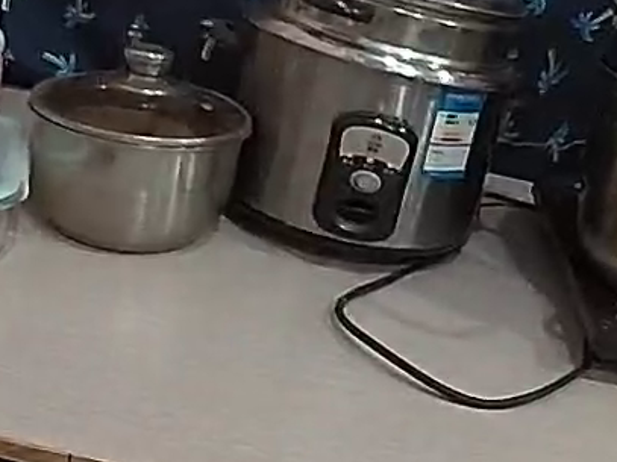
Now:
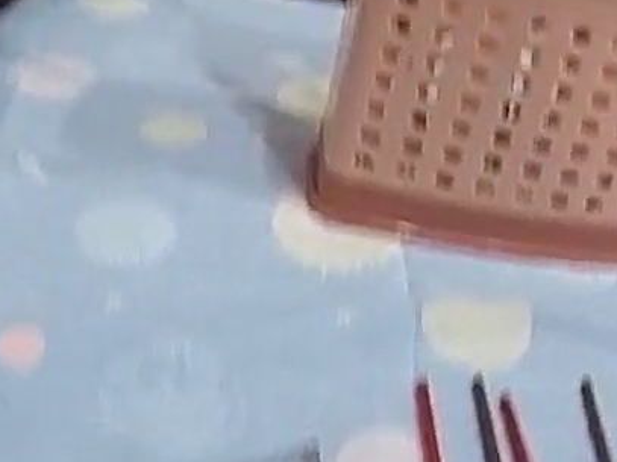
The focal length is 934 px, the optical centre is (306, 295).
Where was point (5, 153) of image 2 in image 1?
out of view
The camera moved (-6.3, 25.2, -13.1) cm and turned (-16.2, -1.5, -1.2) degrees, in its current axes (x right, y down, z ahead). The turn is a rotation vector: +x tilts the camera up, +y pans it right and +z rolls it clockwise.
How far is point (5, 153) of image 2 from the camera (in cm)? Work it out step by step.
Match in image 1: out of view, so can't triangulate
Depth by eye ≈ 42.9 cm
